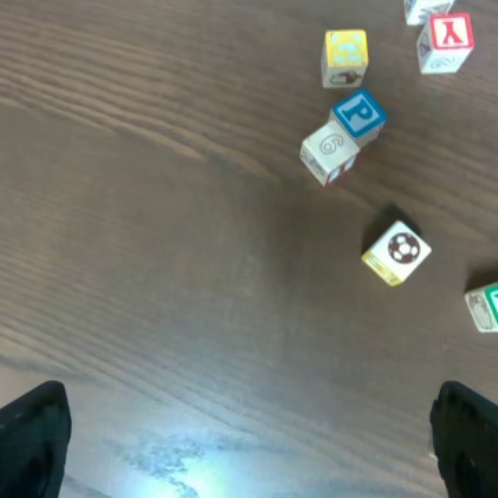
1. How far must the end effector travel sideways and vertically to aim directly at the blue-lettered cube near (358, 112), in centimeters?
right: 8.0 centimetres, up: 1.9 centimetres
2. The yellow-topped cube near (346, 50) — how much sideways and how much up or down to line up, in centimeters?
right: 7.4 centimetres, up: 5.9 centimetres
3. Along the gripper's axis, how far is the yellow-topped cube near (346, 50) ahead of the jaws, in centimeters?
29.2 centimetres
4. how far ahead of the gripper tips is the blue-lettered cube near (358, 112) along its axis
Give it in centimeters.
26.1 centimetres
